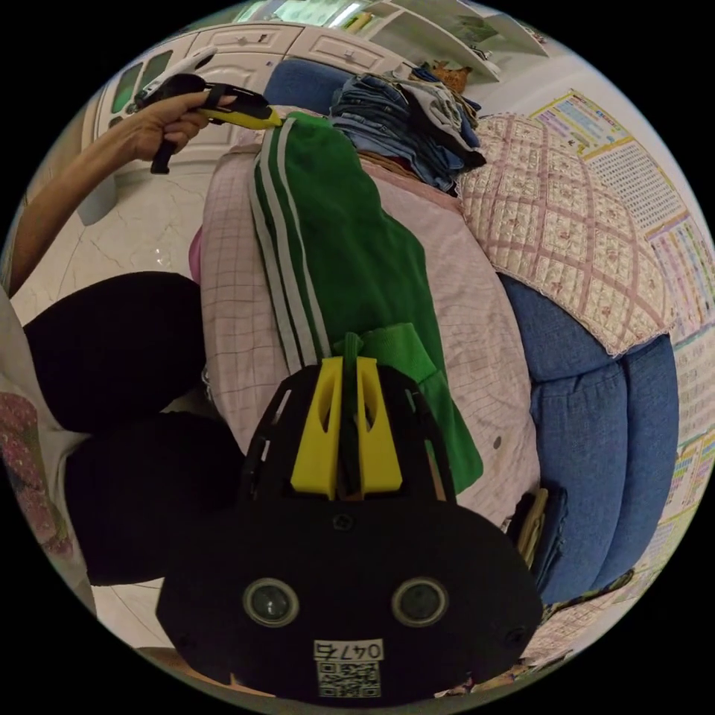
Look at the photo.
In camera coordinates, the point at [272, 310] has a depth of 0.254 metres.
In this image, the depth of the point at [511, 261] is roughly 0.580 metres.
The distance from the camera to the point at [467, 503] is 0.343 metres.
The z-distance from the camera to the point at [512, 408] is 0.506 metres.
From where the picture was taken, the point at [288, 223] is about 0.268 metres away.
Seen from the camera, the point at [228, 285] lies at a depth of 0.241 metres.
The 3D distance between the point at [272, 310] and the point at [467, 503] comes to 0.503 metres.
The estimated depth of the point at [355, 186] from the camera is 0.344 metres.
